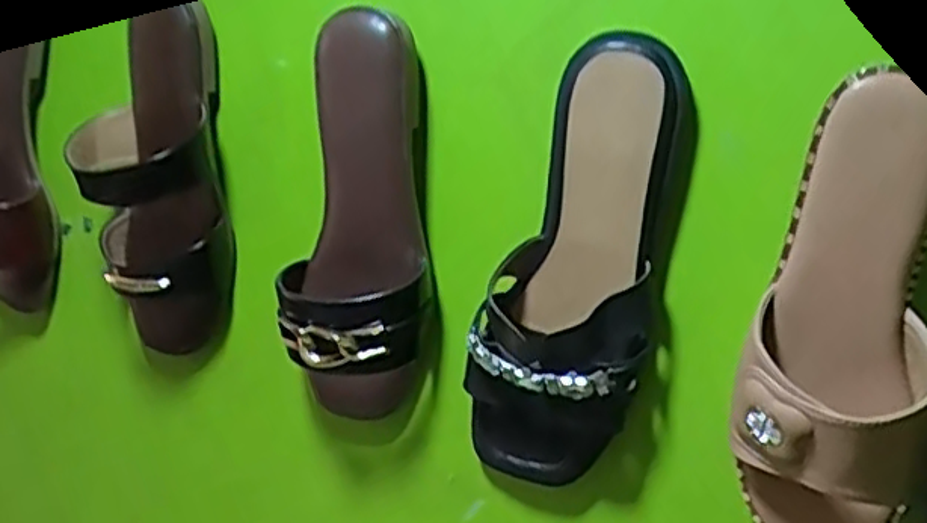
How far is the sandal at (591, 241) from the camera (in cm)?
44.5
